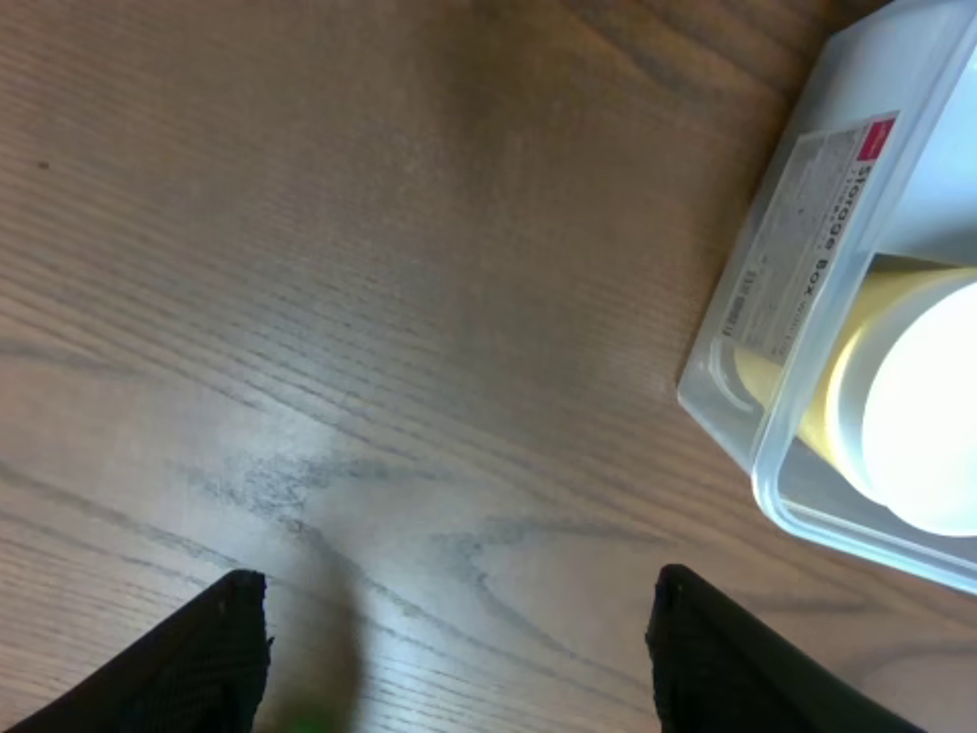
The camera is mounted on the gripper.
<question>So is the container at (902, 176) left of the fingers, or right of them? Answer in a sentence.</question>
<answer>To line up with the container at (902, 176), the gripper must shift right.</answer>
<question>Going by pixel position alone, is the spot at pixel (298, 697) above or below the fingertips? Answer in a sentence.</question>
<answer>In the image, the spot at pixel (298, 697) is below the fingertips.</answer>
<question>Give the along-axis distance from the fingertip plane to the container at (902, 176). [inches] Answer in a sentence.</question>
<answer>The remaining forward travel before the fingers are even with the container at (902, 176) is 4.4 inches.</answer>
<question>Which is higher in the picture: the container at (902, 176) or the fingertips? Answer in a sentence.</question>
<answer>The container at (902, 176) is higher in the picture.</answer>
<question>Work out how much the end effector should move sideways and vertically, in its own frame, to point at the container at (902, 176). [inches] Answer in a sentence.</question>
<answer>To center the container at (902, 176) on the tool axis, the gripper moves 4.9 inches to the right and 1.6 inches up.</answer>
